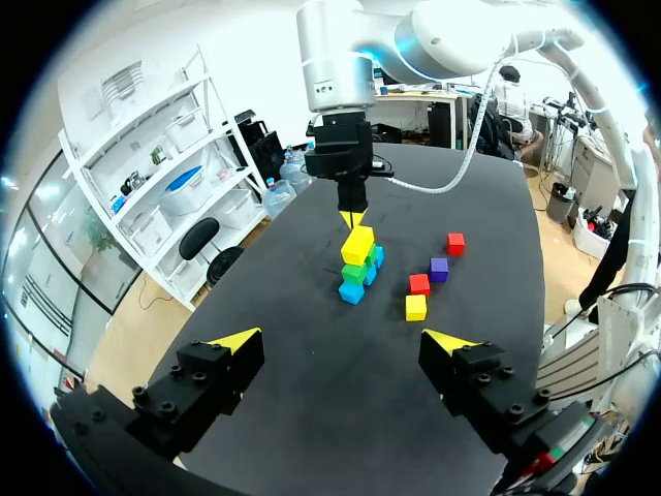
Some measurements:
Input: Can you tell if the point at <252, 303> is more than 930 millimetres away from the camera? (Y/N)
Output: N.
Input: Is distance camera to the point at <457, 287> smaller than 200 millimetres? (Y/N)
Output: N.
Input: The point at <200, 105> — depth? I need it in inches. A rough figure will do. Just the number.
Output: 51
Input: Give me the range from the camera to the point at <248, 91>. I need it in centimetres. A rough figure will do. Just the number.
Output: 168
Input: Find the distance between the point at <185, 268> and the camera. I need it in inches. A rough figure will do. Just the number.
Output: 51
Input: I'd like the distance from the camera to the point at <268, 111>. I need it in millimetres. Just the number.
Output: 1961
